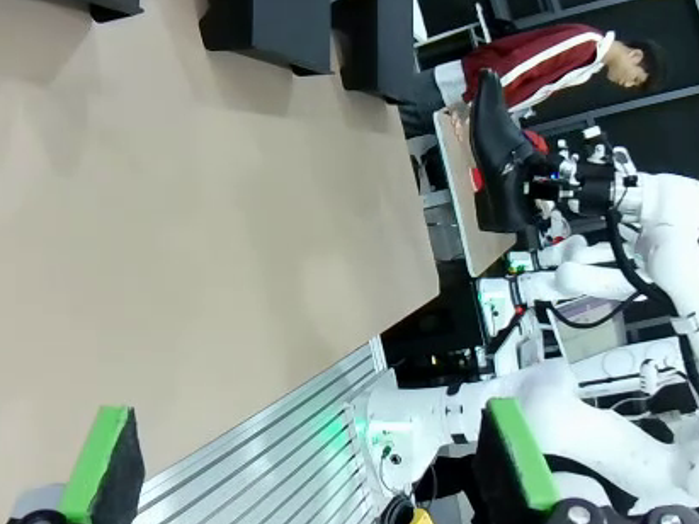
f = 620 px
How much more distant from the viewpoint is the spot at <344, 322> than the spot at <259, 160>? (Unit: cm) 12.1cm
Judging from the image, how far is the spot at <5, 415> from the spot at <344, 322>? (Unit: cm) 54.1cm
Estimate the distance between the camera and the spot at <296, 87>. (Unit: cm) 86.3cm
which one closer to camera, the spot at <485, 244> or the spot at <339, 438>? the spot at <339, 438>
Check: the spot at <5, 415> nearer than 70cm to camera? yep
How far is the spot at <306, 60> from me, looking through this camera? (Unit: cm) 75.7cm
